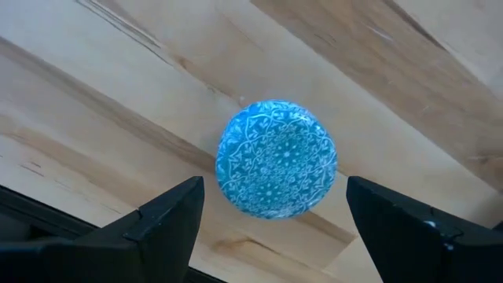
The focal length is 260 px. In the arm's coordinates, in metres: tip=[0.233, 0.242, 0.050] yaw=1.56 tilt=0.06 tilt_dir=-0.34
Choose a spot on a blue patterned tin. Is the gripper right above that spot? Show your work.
Blue patterned tin: at (277, 170)
Going straight down, the gripper lands at: (278, 164)
Offset right in the picture ≈ 0.000 m
Offset up in the picture ≈ -0.004 m
Picture right, in the arm's axes = (cos(yaw), sin(yaw)) = (cos(1.56), sin(1.56)) = (0.011, 1.000)
Picture up, in the arm's axes = (-sin(yaw), cos(yaw)) = (-1.000, 0.011)
Move = offset right * picture right + offset up * picture up = 0.000 * (0.011, 1.000) + (-0.004) * (-1.000, 0.011) = (0.004, 0.000) m
Target = tip + move = (0.233, 0.242) + (0.004, 0.000) = (0.237, 0.242) m
Length of the move = sqrt(0.004^2 + 0.000^2) = 0.004 m
Lined up (within 0.02 m)? 0.004 < 0.02, so yes
